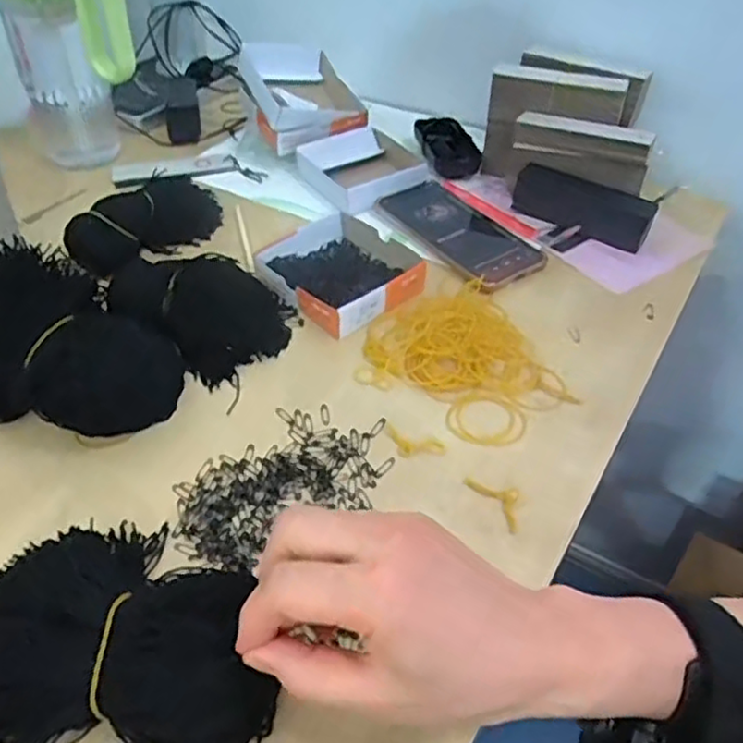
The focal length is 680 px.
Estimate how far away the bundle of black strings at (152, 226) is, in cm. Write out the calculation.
Opposite edges: (67, 251), (215, 196)
True size across the view ≈ 14.4 cm
Size in the image = √((215 - 67)² + (251 - 196)²) = 158 px
Depth = focal length · true size / size in the image = 680 · 14.4 / 158 = 62.0 cm
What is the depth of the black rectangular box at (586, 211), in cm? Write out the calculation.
Opposite edges: (515, 185), (649, 230)
True size across the view ≈ 13.4 cm
Size in the image = √((649 - 515)² + (230 - 185)²) = 141 px
Depth = focal length · true size / size in the image = 680 · 13.4 / 141 = 64.6 cm
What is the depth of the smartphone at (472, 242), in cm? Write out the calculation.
Opposite edges: (395, 192), (522, 277)
True size across the view ≈ 14.2 cm
Size in the image = √((522 - 395)² + (277 - 192)²) = 153 px
Depth = focal length · true size / size in the image = 680 · 14.2 / 153 = 63.1 cm
